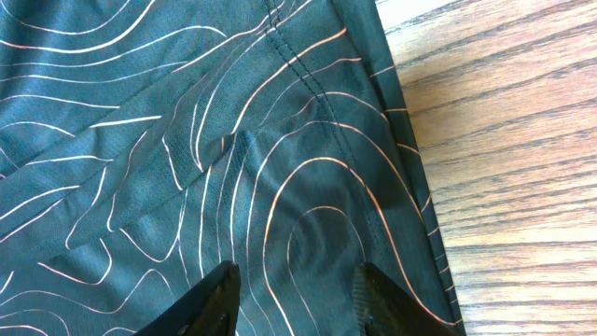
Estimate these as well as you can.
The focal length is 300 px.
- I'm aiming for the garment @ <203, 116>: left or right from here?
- Going by the photo, left.
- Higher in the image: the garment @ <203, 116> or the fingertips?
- In the image, the garment @ <203, 116> appears higher than the fingertips.
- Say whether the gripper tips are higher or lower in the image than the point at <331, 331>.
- The gripper tips are higher in the image.
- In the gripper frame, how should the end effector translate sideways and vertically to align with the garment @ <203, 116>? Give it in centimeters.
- You'd move 3.8 centimeters to the left and 3.8 centimeters up.
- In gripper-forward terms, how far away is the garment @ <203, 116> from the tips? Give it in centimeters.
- Close to 4.9 centimeters.
